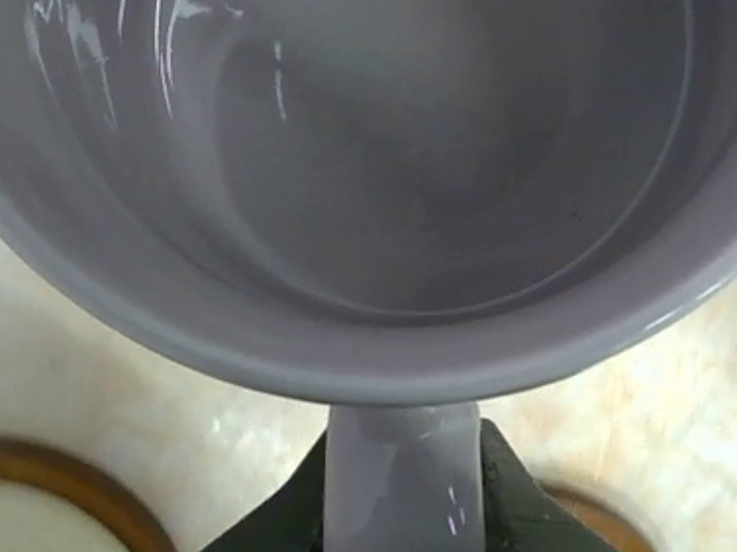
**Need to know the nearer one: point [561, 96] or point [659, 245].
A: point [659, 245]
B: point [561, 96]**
A

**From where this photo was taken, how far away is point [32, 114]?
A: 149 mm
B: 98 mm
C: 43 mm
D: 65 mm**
B

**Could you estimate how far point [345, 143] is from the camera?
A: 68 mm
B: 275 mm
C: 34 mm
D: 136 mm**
D

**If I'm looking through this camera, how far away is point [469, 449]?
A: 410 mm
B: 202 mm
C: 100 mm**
C

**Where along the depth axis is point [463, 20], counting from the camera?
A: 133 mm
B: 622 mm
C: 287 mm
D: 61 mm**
A

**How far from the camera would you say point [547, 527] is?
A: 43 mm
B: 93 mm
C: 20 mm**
B

